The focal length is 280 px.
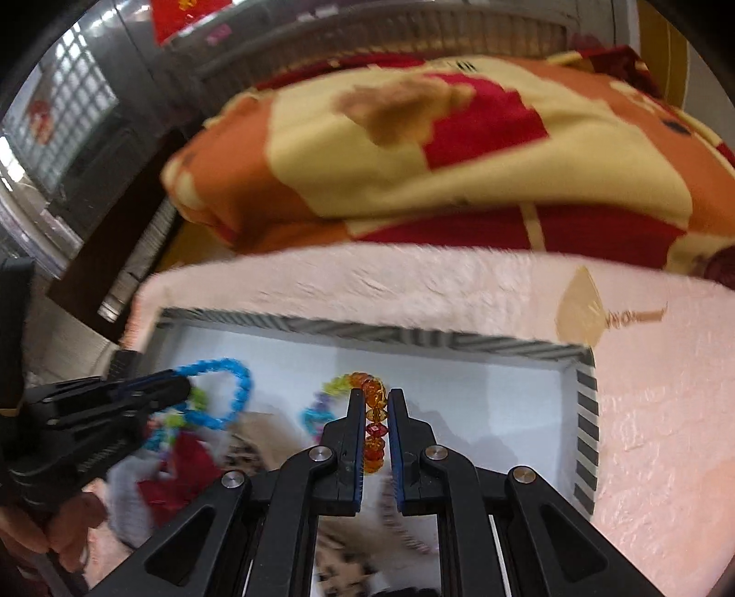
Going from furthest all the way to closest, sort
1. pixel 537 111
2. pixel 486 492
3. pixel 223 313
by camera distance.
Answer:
1. pixel 223 313
2. pixel 537 111
3. pixel 486 492

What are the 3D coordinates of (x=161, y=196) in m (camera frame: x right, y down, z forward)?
(-0.394, -0.243, 0.386)

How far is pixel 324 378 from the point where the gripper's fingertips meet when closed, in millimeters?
62

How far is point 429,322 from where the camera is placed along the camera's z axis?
0.564ft

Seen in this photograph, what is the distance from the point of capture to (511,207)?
17.6cm

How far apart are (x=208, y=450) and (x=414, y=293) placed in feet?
0.57

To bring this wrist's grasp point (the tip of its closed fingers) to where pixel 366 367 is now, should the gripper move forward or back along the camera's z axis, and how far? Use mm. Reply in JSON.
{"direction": "forward", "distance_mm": 50}

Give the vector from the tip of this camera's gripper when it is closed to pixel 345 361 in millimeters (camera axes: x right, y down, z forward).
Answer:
(-17, -13, 55)

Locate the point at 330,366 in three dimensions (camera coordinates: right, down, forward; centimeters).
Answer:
(-2.6, 2.7, 18.5)

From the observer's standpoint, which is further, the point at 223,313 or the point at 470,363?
the point at 223,313

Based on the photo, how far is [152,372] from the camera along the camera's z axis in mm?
201

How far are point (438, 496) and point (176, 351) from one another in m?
0.26

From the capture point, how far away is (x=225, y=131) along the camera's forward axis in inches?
7.42

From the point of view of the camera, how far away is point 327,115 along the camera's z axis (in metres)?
0.16

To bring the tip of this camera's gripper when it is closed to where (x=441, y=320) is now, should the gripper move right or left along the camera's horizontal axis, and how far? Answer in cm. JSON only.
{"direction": "right", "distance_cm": 4.3}

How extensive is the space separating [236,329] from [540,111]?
274 millimetres

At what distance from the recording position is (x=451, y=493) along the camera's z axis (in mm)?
60

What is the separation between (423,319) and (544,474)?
122 millimetres

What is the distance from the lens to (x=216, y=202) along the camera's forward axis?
18.3 centimetres

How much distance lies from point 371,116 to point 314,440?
20.6cm

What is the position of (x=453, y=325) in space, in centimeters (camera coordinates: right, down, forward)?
(5.1, 0.0, 16.9)

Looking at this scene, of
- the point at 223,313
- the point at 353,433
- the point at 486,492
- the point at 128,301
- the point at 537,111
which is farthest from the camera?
the point at 128,301

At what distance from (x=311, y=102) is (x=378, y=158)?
99 mm

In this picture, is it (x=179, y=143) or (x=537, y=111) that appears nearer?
(x=537, y=111)

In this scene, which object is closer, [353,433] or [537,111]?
[353,433]

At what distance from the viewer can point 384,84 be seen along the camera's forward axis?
184 mm

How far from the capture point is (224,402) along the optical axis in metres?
0.19
